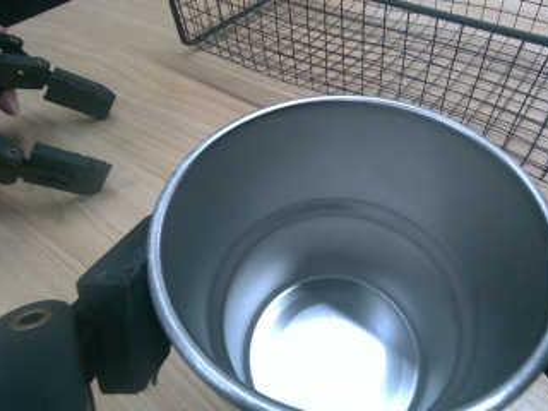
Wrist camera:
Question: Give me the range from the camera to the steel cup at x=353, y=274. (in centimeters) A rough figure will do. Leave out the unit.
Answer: 13

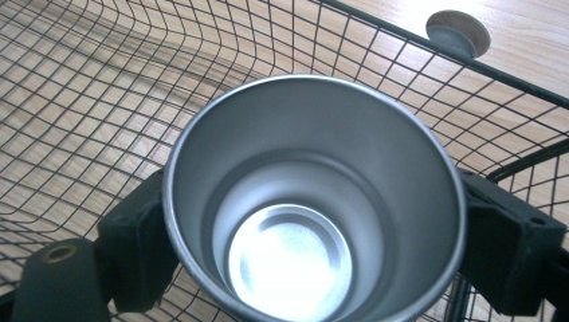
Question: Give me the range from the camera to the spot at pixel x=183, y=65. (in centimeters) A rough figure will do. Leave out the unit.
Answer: 20

